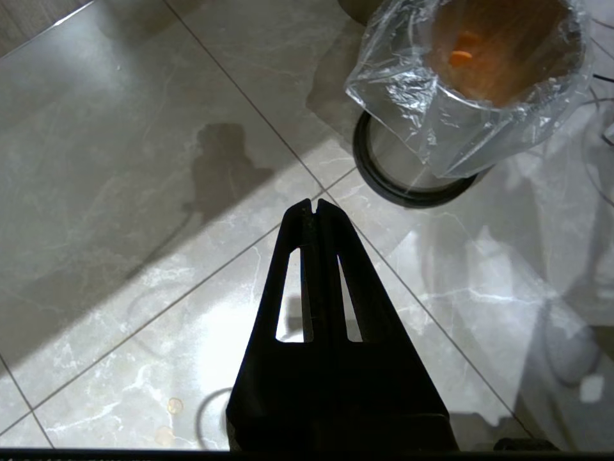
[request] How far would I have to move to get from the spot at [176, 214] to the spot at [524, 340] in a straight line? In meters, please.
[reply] It comes to 0.625m.
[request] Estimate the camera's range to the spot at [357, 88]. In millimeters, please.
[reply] 474mm.
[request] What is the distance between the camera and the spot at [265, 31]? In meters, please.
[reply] It's 0.836m away.
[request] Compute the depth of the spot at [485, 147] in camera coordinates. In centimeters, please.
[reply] I'd estimate 48.5cm.
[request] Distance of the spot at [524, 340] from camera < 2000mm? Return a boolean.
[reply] true
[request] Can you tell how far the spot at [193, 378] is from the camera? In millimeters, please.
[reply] 654mm or so.
